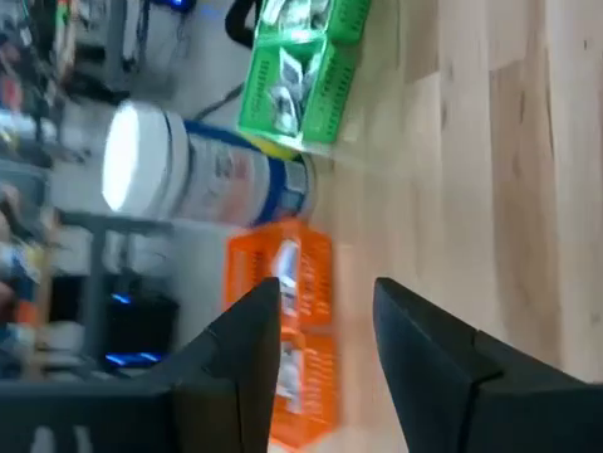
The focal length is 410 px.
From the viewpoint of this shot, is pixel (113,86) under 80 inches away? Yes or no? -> no
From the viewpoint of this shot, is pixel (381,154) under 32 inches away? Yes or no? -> yes
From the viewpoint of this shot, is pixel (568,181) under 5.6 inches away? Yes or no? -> no
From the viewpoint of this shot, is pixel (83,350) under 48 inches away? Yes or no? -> no
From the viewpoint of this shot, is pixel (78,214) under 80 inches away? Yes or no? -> no
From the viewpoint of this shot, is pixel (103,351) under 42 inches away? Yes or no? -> no
